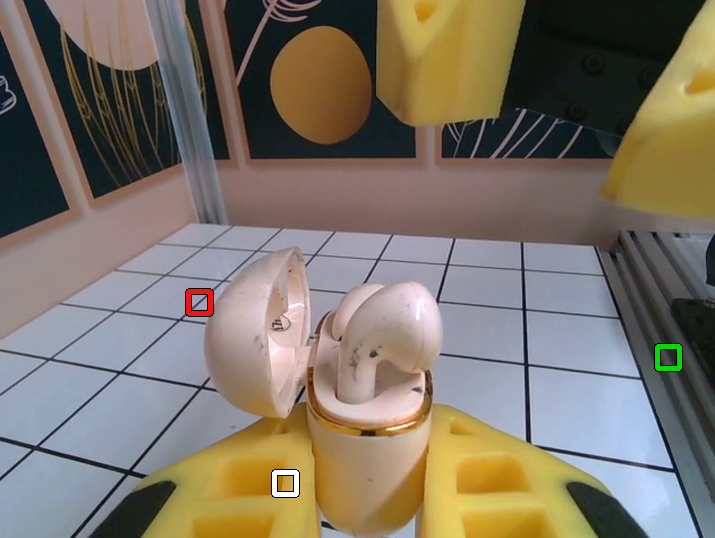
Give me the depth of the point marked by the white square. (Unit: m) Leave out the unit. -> 0.067
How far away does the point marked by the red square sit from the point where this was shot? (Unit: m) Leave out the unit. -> 0.584
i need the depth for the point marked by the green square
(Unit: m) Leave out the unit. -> 0.428
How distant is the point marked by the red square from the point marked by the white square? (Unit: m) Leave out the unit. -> 0.553
